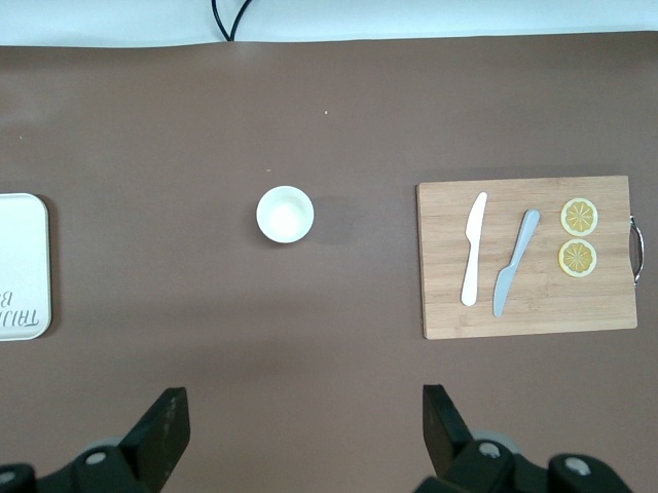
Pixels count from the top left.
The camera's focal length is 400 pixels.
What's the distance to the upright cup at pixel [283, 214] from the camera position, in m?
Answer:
0.556
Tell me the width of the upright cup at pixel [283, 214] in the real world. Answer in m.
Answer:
0.077
